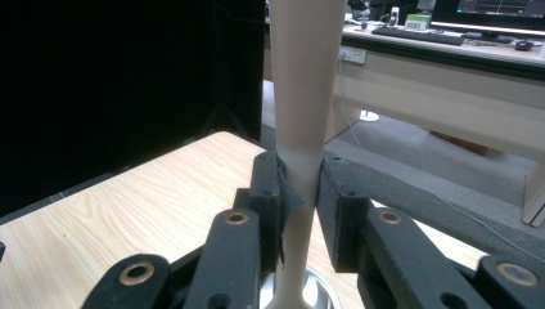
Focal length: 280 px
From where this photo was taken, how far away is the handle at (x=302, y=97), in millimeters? 76 millimeters
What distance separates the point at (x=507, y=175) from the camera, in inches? 76.1 inches
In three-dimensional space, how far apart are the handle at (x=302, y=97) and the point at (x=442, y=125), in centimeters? 183.9 centimeters
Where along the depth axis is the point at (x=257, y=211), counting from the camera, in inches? 3.0 inches
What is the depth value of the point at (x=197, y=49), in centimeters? 122.8 centimeters
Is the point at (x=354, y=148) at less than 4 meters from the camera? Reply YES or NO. YES
